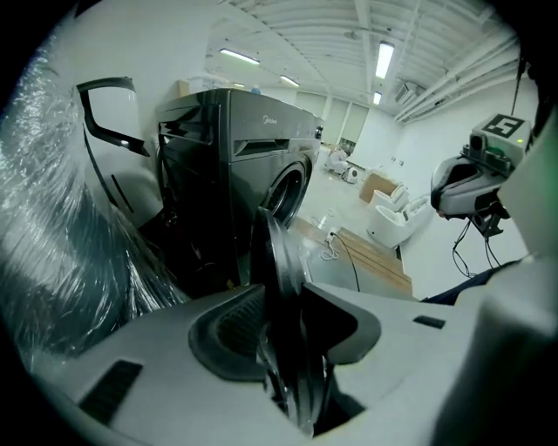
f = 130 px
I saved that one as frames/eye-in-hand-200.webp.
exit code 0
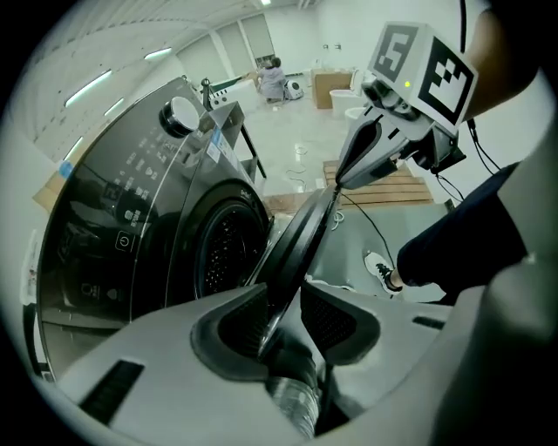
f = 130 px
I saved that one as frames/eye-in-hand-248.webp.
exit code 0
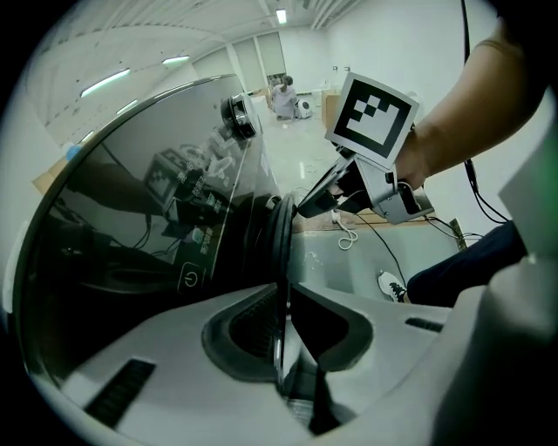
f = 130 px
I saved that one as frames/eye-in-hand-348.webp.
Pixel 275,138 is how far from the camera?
2.21 meters
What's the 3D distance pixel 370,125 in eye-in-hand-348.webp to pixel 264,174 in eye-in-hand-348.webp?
0.18 meters
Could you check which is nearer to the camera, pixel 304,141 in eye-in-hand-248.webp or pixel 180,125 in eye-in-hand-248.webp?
pixel 180,125 in eye-in-hand-248.webp
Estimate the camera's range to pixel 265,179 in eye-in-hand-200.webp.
0.35 meters
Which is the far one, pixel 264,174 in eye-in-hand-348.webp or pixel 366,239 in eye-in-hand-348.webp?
pixel 366,239 in eye-in-hand-348.webp
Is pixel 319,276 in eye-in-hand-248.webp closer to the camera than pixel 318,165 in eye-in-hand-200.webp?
yes
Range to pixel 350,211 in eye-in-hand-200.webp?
2.18 meters
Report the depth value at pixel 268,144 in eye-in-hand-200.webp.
0.29 meters
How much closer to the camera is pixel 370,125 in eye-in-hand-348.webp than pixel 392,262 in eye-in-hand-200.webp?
1.17 meters
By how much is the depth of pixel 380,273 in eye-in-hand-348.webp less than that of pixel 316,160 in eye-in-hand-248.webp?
0.78 meters
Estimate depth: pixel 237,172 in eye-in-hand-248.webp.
0.32 meters
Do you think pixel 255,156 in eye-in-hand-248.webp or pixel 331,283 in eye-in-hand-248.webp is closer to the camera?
pixel 331,283 in eye-in-hand-248.webp
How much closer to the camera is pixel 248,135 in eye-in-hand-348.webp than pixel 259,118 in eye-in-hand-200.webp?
0.07 meters
